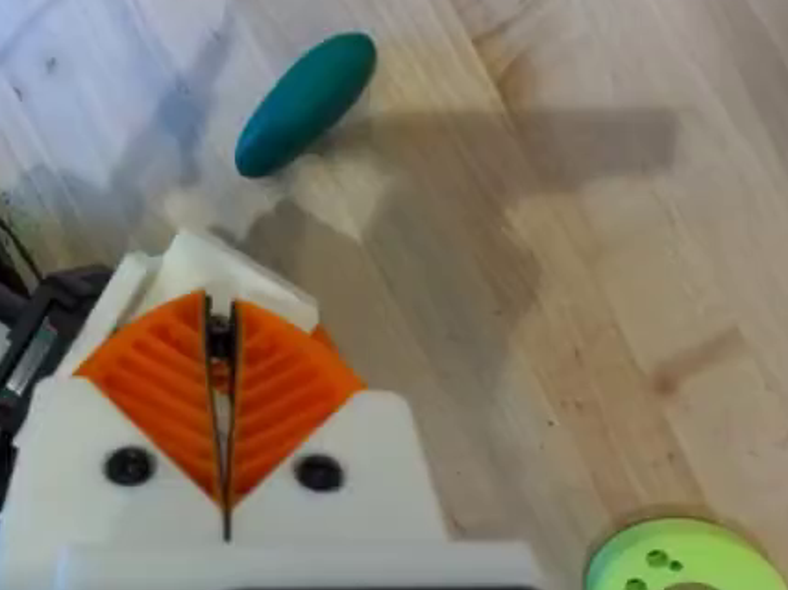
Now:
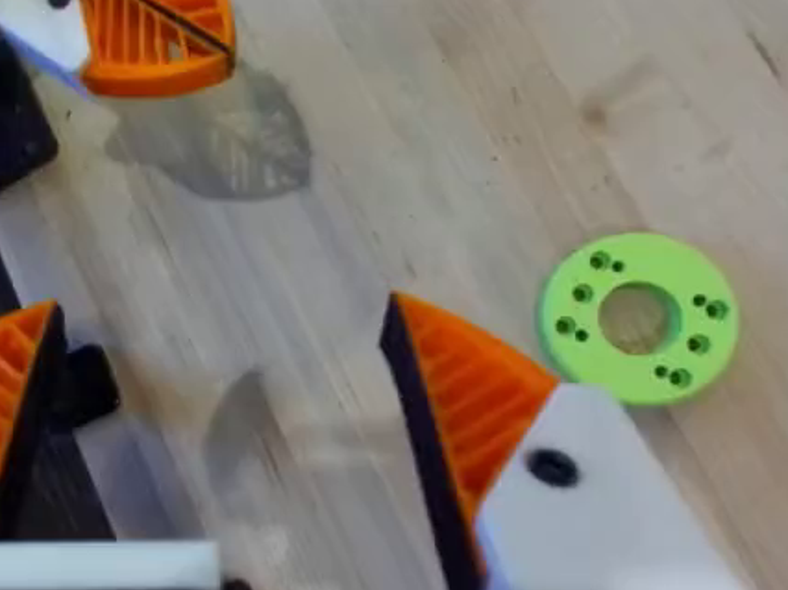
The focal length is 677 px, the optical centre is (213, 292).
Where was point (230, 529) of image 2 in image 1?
out of view
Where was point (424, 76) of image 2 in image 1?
[479, 325]
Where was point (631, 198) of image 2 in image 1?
[694, 477]
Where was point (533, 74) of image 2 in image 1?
[602, 335]
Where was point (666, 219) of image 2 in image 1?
[729, 501]
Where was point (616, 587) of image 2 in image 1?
out of view
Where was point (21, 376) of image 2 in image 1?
on the gripper
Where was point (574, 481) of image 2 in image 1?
on the gripper
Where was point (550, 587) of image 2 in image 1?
out of view
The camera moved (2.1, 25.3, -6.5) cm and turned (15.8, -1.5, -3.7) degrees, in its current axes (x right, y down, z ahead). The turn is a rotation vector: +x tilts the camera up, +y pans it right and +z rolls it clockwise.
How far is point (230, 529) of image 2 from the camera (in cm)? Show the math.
Same point in image 1: out of view, so can't triangulate
Estimated depth ≈ 40.7 cm
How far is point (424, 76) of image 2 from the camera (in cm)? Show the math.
Same point in image 1: (479, 325)
Lens distortion: small
With the camera's turn undone = (479, 325) rotated by (-15.8, 1.5, 3.7) degrees = (507, 541)
Parallax in y = 541 − 76 = 465 px
Pixels from centre = 541 − 292 = 249 px
Depth = (focal length × move down − pixels from centre × move ahead) ÷ parallax = (677 × 25.3 − 249 × (-6.5)) ÷ 465 = (17128.1 − (-1618.5)) ÷ 465 = 18746.6 ÷ 465 = 40.3 cm
